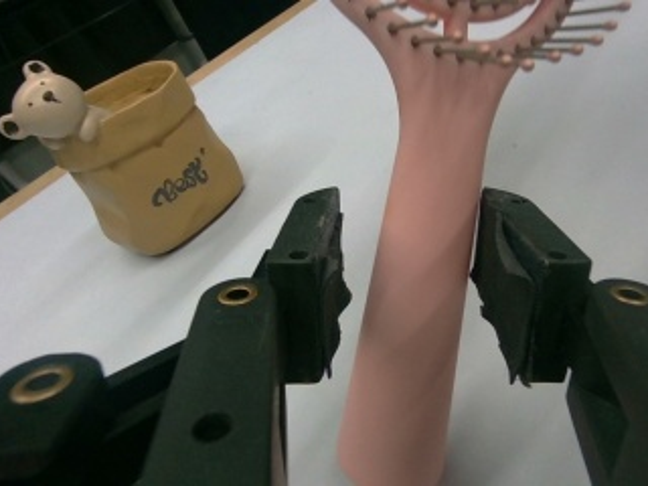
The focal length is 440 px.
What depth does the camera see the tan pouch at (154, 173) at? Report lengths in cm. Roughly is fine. 22 centimeters
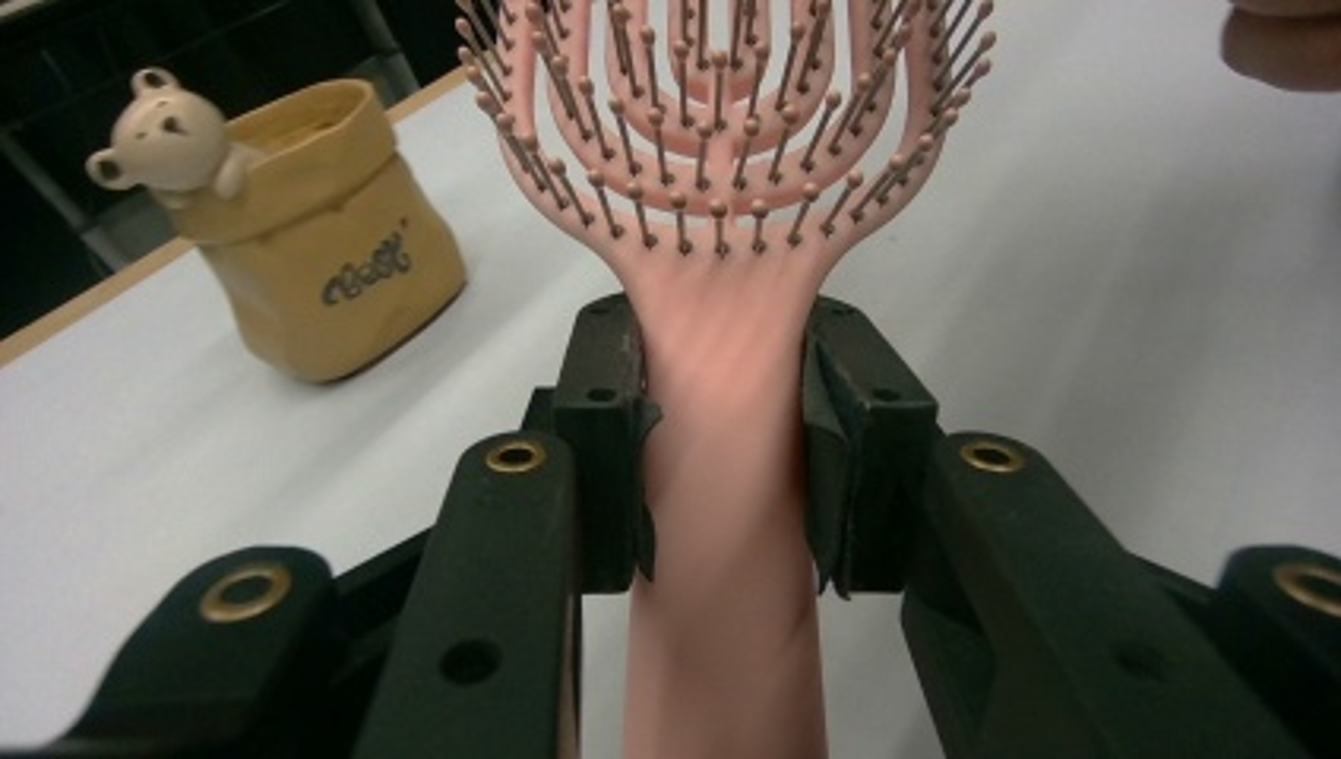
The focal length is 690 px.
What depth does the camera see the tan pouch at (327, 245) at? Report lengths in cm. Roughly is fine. 22 centimeters
